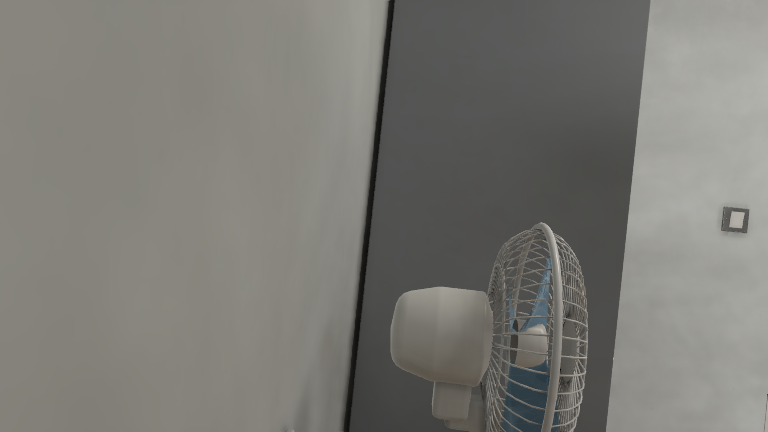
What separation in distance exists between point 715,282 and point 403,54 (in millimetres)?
1585

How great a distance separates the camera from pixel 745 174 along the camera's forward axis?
200.4 cm

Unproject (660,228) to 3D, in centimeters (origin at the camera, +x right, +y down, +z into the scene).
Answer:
(98.4, 4.4, 202.5)

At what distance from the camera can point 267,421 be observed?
18.93 inches

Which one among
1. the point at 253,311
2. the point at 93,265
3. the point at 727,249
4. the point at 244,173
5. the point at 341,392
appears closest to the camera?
the point at 93,265

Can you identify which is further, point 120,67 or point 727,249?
point 727,249

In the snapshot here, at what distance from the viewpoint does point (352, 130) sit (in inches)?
30.63

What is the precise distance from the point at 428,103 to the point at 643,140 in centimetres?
131.7

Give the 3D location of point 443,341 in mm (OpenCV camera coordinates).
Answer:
(61, 128, 581)

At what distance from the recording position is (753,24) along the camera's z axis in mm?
2009

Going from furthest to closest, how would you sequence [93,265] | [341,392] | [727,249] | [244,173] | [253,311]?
[727,249] > [341,392] > [253,311] > [244,173] > [93,265]

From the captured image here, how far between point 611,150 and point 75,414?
96.5 cm

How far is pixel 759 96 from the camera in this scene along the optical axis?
2.004 m

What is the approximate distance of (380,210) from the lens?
40.64 inches

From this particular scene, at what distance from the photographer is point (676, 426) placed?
2.011 m

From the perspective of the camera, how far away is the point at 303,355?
60.4 cm

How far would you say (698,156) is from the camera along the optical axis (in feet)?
6.619

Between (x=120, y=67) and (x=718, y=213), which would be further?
(x=718, y=213)

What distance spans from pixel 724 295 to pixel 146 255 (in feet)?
7.233

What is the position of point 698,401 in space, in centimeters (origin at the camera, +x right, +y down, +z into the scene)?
(110.9, 65.4, 200.6)

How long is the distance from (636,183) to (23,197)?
2.125m

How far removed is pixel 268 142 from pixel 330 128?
0.226 meters

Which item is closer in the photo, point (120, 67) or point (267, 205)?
point (120, 67)
